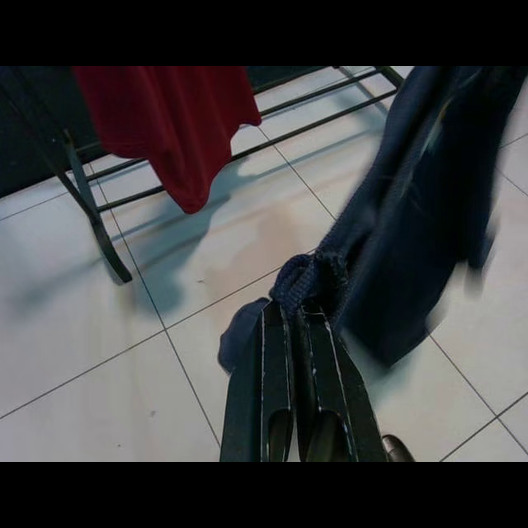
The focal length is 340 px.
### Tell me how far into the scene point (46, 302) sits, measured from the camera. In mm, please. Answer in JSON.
{"answer_mm": 850}

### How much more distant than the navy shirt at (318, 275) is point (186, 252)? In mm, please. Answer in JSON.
{"answer_mm": 817}

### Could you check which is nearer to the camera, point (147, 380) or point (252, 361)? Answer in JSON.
{"answer": "point (252, 361)"}

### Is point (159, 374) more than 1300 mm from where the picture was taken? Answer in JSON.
{"answer": false}

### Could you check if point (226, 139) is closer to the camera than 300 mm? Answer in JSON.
{"answer": false}

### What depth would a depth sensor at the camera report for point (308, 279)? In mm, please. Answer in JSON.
{"answer_mm": 95}

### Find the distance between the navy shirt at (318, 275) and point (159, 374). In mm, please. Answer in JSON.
{"answer_mm": 774}

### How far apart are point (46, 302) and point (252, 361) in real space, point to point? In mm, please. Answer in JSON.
{"answer_mm": 964}

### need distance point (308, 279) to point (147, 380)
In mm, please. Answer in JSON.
{"answer_mm": 782}

